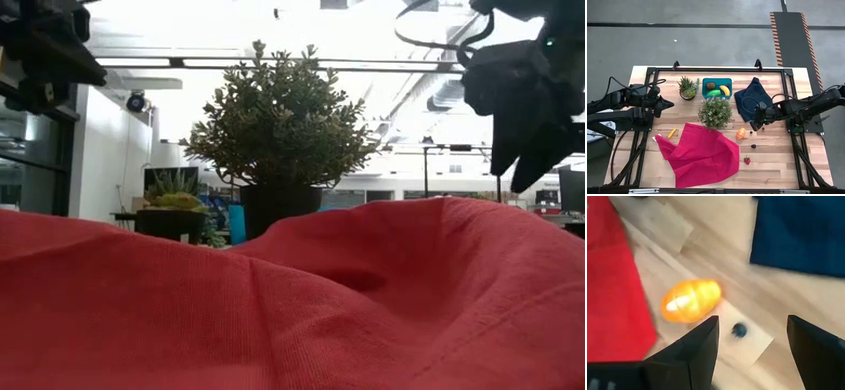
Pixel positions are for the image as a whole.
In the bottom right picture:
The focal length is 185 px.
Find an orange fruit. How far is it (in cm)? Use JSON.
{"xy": [690, 300], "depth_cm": 18.0}
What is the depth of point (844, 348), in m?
0.066
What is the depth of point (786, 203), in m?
0.172
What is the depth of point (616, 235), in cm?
23.0
